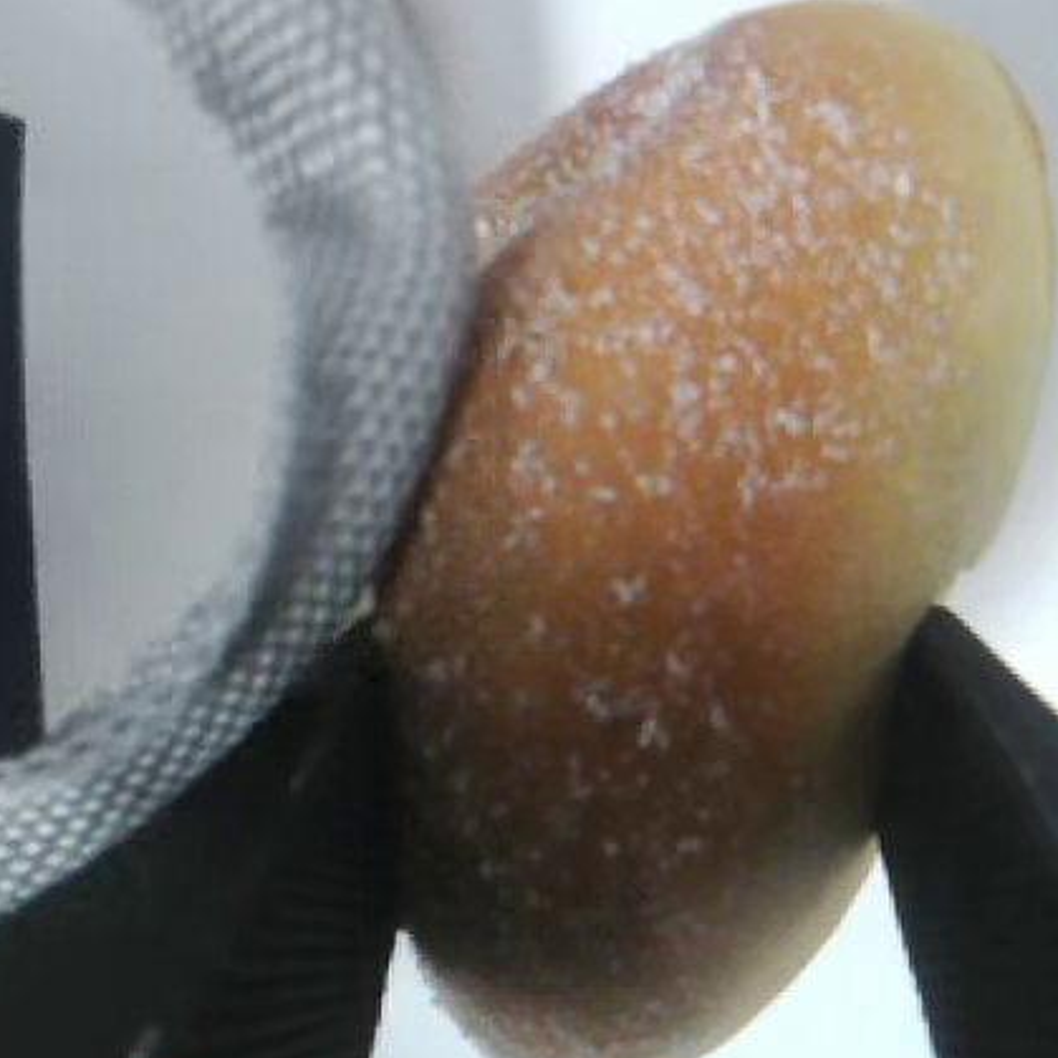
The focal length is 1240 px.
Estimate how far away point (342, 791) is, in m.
0.09
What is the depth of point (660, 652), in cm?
9.3
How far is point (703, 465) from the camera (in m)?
0.09
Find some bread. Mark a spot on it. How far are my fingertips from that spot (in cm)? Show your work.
Where the fingertips would meet: at (650, 693), depth ≈ 12.1 cm
Bread: at (743, 417), depth ≈ 9.4 cm
Ahead = object depth - fingertip depth = 9.4 - 12.1 = -2.7 cm
Right of the fingertips ≈ 0.7 cm
Down from the fingertips ≈ -2.7 cm
Distance = √(ahead² + right² + down²) = √((-2.7)² + 0.7² + (-2.7)²) = 3.9 cm
